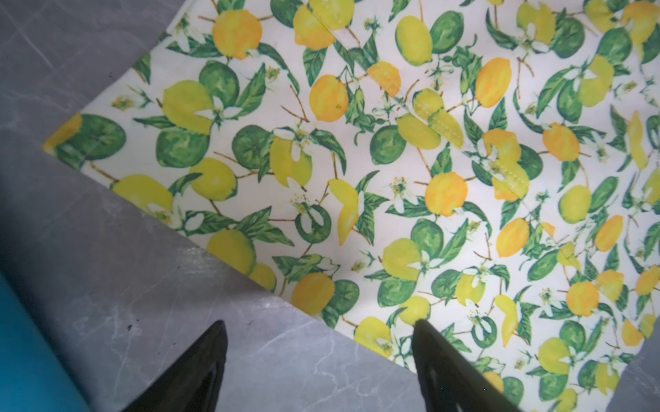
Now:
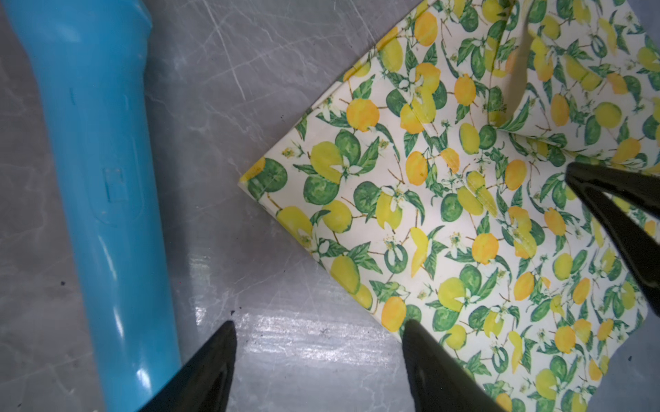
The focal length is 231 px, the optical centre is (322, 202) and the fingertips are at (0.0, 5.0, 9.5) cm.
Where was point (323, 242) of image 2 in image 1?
[193, 216]
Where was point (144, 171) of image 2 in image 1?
out of view
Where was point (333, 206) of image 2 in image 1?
[205, 166]
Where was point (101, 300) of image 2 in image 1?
out of view
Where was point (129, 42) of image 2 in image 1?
out of view
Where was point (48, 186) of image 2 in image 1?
out of view
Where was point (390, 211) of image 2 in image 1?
[293, 161]
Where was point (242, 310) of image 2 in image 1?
[141, 322]
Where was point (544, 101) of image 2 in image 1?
out of view
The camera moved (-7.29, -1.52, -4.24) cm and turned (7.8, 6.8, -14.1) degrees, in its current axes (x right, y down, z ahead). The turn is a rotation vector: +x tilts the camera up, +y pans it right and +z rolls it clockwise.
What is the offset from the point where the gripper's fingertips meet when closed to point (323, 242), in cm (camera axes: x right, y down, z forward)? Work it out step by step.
Same point in image 1: (193, 216)
Lens distortion: small
Corrected for the turn = (193, 216) rotated by (-7.8, -6.8, 14.1) degrees = (150, 212)
Parallax in x = 150 - 323 = -173 px
Pixels from centre = 150 - 322 = -172 px
Depth = (focal length * move right - pixels from centre * move ahead) / parallax = (231 * (-7.29) - (-172) * (-4.24)) / (-173) = (-1683.99 - 729.28) / (-173) = -2413.27 / (-173) = 13.9 cm
Right of the camera = (x - centre x) * depth / focal length = (323 - 322) * 13.9 / 231 = 0.1 cm
Down from the camera = (y - centre y) * depth / focal length = (242 - 202) * 13.9 / 231 = 2.4 cm
From the fingertips = (right, down, depth) - fingertips = (0.1, 2.4, 13.9) - (0.0, 5.0, 9.5) = (0.1, -2.6, 4.4) cm
Would closing now pinch that exact spot? no
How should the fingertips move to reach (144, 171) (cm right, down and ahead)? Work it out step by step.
Same point in image 1: out of view, so can't triangulate
Depth by eye: about 10.9 cm
Right of the camera: about -8.4 cm
Down from the camera: about -1.3 cm
From the fingertips = (right, down, depth) - fingertips = (-8.4, -1.3, 10.9) - (0.0, 5.0, 9.5) = (-8.4, -6.3, 1.4) cm
Would closing now pinch that exact spot? no
